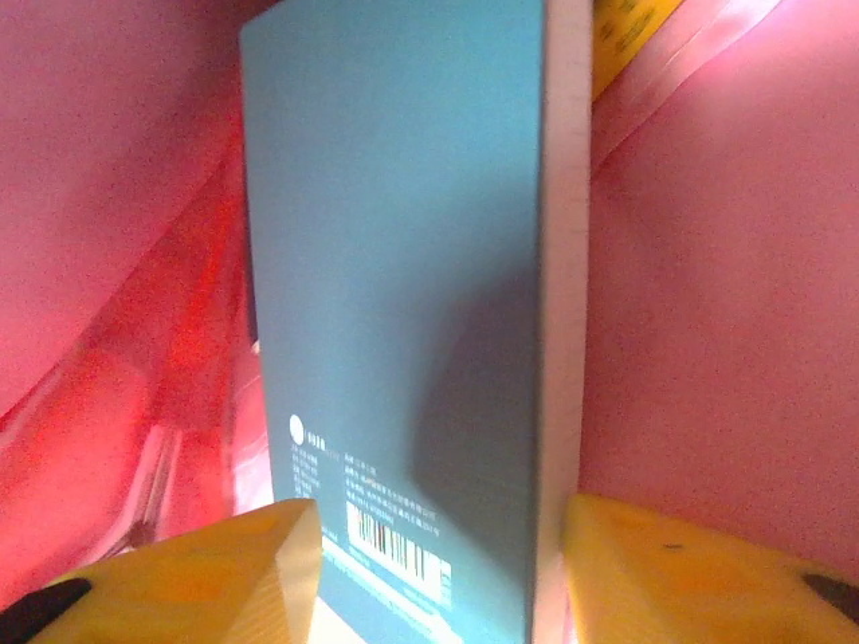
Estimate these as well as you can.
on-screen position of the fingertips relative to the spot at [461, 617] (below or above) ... above
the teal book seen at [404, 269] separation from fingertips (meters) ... 0.05
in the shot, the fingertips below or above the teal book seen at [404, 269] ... below
